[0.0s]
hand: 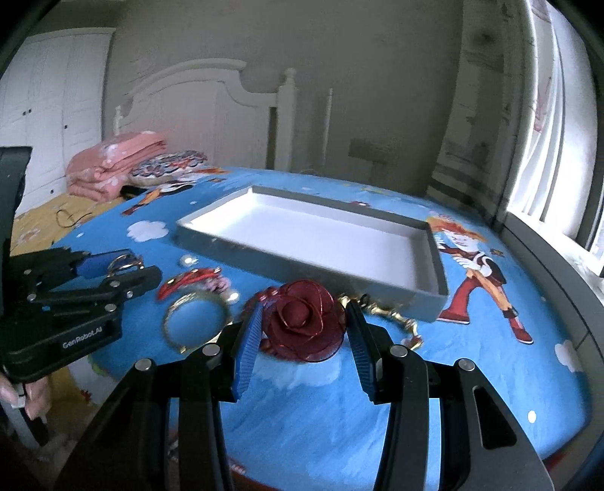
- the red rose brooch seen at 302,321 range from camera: 105 millimetres
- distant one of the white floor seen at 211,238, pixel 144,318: The white floor seen at 211,238
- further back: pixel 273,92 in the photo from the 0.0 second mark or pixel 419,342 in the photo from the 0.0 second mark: Pixel 273,92 in the photo from the 0.0 second mark
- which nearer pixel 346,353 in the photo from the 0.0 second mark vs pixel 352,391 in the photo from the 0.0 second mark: Pixel 352,391 in the photo from the 0.0 second mark
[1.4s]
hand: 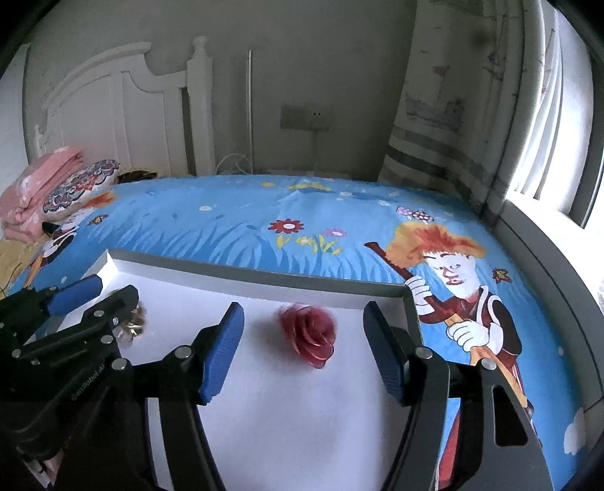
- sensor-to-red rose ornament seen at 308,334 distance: 143 millimetres
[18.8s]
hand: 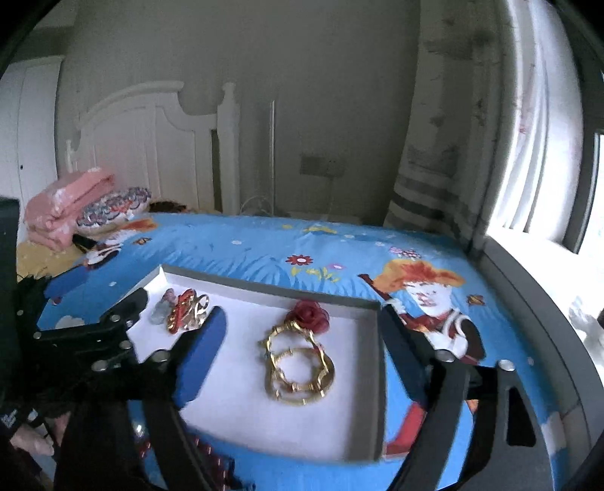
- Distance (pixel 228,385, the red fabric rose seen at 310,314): 107 millimetres
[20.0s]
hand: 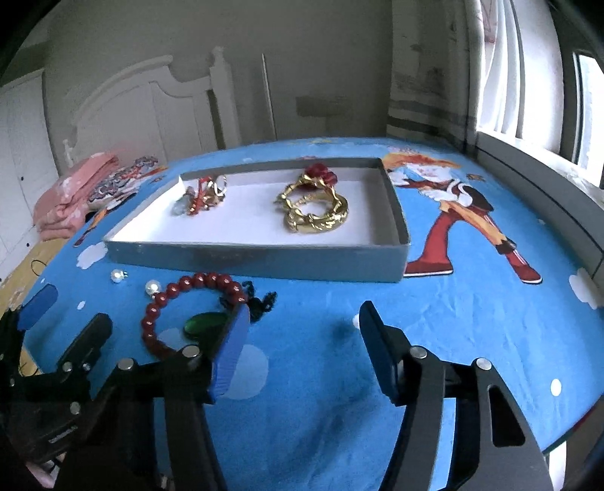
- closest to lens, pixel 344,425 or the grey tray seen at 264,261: Pixel 344,425
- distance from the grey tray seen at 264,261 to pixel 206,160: 426 millimetres
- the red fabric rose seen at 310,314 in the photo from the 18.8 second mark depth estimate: 231 millimetres
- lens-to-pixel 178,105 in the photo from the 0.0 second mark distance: 1032 millimetres
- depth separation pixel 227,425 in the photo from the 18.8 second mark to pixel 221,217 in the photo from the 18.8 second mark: 367 millimetres
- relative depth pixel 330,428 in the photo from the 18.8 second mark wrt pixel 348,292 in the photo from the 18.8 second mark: -163 millimetres
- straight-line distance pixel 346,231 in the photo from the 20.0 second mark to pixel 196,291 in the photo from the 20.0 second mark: 133 millimetres
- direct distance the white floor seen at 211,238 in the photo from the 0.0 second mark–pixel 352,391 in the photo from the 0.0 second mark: 190 millimetres
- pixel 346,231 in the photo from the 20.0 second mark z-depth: 199 millimetres
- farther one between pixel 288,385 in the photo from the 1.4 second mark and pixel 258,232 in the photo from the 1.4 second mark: Pixel 258,232 in the photo from the 1.4 second mark
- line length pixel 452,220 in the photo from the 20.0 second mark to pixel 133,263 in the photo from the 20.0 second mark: 331 millimetres
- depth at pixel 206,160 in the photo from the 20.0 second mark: 470 millimetres
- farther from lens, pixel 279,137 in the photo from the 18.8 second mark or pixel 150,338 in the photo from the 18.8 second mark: Pixel 279,137 in the photo from the 18.8 second mark
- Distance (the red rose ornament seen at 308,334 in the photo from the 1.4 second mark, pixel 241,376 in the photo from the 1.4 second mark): 55 millimetres
